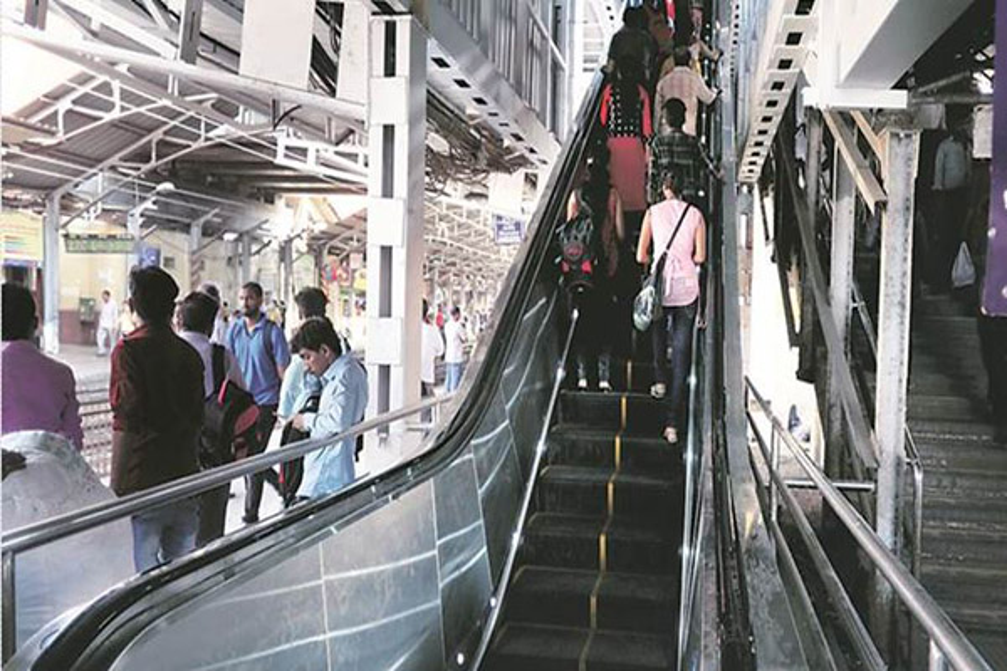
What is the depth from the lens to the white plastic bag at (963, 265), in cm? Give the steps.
Edge pixels: (961, 242), (968, 287)
Actual size across the view ~ 34.1 cm
Apparent size = sqrt((968 - 961)**2 + (287 - 242)**2) = 46 px
Focal length ~ 920 px
Depth = focal length * actual size / apparent size = 920 * 34.1 / 46 = 682.0 cm
